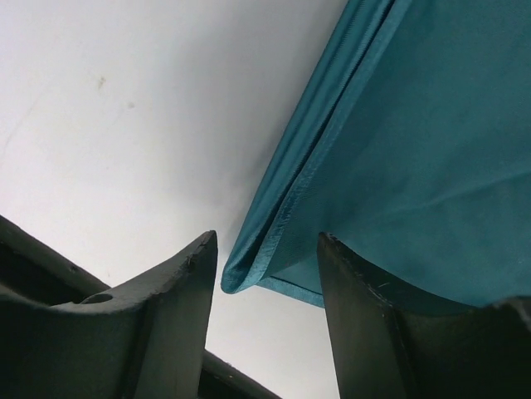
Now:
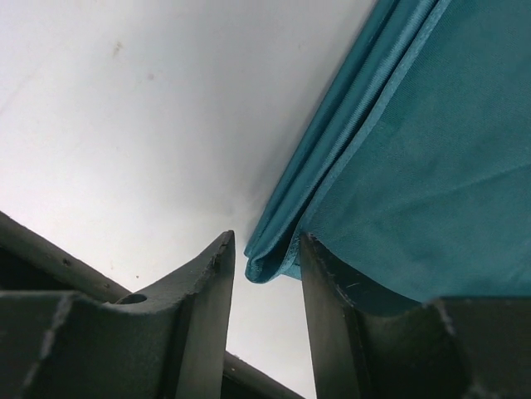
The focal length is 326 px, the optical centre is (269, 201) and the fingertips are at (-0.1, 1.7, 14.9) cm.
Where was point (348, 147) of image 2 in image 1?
[312, 154]
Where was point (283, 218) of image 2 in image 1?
[256, 225]
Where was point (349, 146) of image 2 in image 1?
[313, 154]
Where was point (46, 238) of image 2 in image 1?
[53, 248]
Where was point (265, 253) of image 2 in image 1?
[236, 261]
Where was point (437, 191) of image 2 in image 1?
[412, 207]
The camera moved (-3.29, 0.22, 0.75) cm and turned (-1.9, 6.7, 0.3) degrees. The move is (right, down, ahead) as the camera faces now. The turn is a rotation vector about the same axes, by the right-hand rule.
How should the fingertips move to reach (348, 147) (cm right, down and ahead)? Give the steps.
Same point in image 1: (312, 154)
Lens distortion: small
Without the rotation = (312, 154) rotated by (1.9, -6.7, -0.3) degrees = (273, 143)
Shift in x = 273 − 348 = -75 px
Pixels from centre = 273 − 269 = 4 px
Depth = (focal length × move right − pixels from centre × move ahead) ÷ shift = (326 × (-3.29) − 4 × 0.75) ÷ (-75) = (-1072.54 − 3) ÷ (-75) = -1075.54 ÷ (-75) = 14.3 cm
Right of the camera = (x − centre x) × depth ÷ focal length = (348 − 269) × 14.3 ÷ 326 = 3.5 cm
Down from the camera = (y − centre y) × depth ÷ focal length = (147 − 201) × 14.3 ÷ 326 = -2.4 cm
From the fingertips = (right, down, depth) − fingertips = (3.5, -2.4, 14.3) − (-0.1, 1.7, 14.9) = (3.6, -4.1, -0.6) cm
If I closed now, would that point be between the fingertips? no
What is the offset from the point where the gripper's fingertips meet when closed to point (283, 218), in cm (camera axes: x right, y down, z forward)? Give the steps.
Same point in image 1: (256, 225)
Lens distortion: small
Without the rotation = (256, 225) rotated by (1.9, -6.7, -0.3) degrees = (218, 215)
Shift in x = 218 − 283 = -65 px
Pixels from centre = 218 − 269 = -51 px
Depth = (focal length × move right − pixels from centre × move ahead) ÷ shift = (326 × (-3.29) − (-51) × 0.75) ÷ (-65) = (-1072.54 − (-38.25)) ÷ (-65) = -1034.29 ÷ (-65) = 15.9 cm
Right of the camera = (x − centre x) × depth ÷ focal length = (283 − 269) × 15.9 ÷ 326 = 0.7 cm
Down from the camera = (y − centre y) × depth ÷ focal length = (218 − 201) × 15.9 ÷ 326 = 0.8 cm
From the fingertips = (right, down, depth) − fingertips = (0.7, 0.8, 15.9) − (-0.1, 1.7, 14.9) = (0.8, -0.9, 1.0) cm
If I closed now, would that point be between the fingertips? maybe
